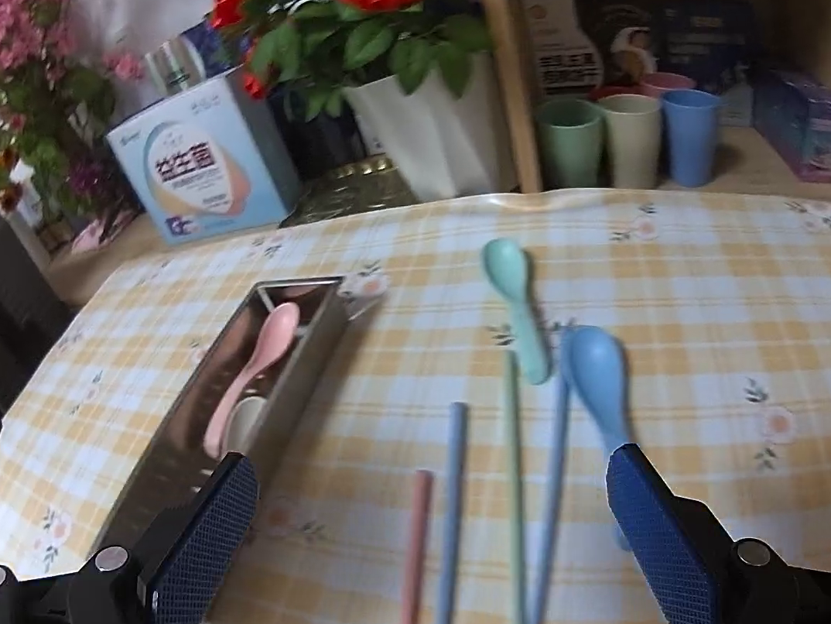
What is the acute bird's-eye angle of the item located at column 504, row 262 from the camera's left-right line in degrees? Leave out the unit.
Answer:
88
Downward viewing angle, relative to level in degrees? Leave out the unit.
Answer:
38
